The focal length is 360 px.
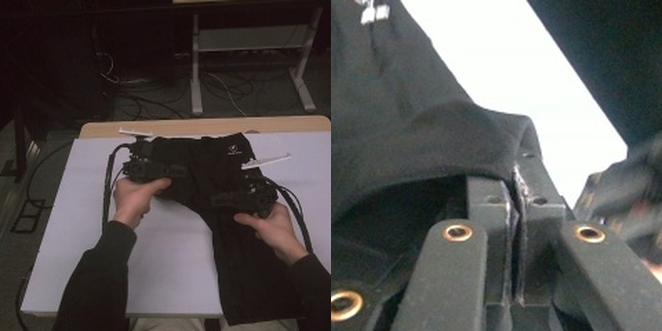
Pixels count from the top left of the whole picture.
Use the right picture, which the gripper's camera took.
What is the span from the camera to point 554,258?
0.274 ft

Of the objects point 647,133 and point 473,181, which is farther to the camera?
point 647,133

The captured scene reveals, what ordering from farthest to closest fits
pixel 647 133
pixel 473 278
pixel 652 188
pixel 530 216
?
pixel 647 133, pixel 652 188, pixel 530 216, pixel 473 278

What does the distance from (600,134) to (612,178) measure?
1.010ft

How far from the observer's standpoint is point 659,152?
0.21m

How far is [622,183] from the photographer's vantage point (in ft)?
0.68

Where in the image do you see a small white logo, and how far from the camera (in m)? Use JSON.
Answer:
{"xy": [368, 2], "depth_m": 0.280}

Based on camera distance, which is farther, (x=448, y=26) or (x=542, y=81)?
(x=542, y=81)

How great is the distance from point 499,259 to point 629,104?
0.56 meters

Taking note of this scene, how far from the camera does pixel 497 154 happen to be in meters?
0.11

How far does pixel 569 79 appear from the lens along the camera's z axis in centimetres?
51.5

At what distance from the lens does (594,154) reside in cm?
46.6

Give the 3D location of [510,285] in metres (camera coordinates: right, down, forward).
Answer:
(0.003, 0.028, 0.087)

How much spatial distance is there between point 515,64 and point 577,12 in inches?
9.81

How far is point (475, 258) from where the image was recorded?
0.06 metres

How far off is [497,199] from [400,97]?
0.684ft

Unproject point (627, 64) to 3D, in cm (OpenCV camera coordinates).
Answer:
(21.8, -16.9, 61.7)

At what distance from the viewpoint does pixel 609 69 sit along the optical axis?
1.999 feet
